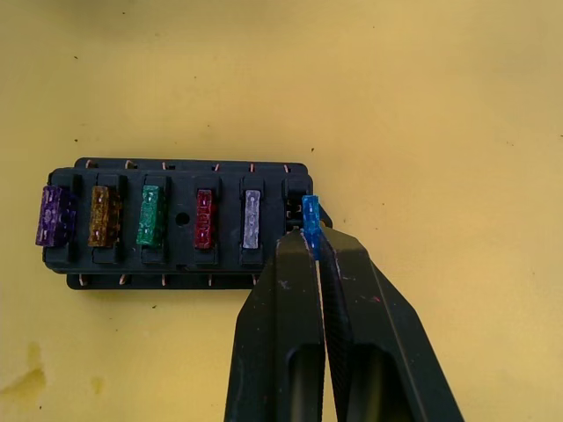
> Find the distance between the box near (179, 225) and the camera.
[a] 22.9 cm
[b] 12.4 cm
[b]
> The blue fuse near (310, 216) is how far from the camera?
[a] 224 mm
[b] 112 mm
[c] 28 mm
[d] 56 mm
[b]
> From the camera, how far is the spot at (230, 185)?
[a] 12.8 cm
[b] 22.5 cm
[a]
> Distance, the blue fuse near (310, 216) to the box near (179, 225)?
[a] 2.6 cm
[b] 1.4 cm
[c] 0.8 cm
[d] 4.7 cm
[d]
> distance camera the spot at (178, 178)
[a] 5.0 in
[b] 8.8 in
[a]
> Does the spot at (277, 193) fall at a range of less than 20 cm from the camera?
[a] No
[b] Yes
[b]
